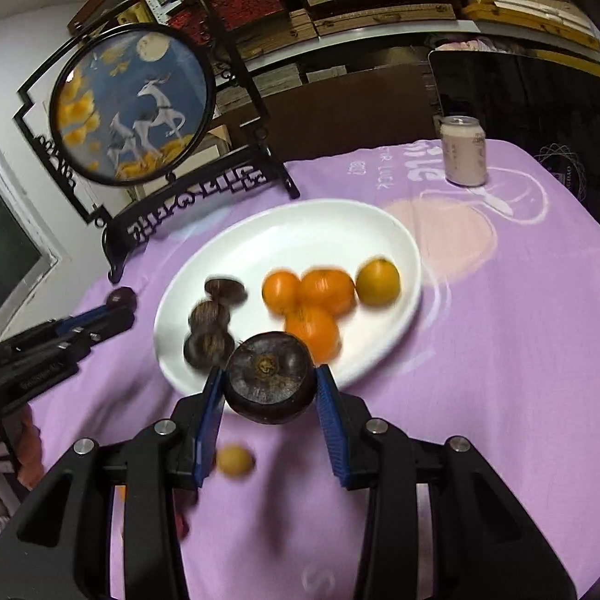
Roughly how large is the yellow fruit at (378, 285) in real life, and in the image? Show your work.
True size ≈ 3.6 cm
Edges: (378, 258), (378, 306)
Size in pixels = 306 − 258 = 48 px
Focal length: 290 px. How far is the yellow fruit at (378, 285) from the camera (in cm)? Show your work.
Distance from the camera = focal length × true size ÷ size in pixels = 290 × 3.6 ÷ 48 = 21.8 cm
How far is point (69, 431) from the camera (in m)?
0.255
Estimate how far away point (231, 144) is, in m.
1.104
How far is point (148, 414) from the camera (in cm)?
23.6
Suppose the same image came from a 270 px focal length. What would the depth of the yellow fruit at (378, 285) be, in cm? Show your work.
Distance from the camera = focal length × true size ÷ size in pixels = 270 × 3.6 ÷ 48 = 20.2 cm
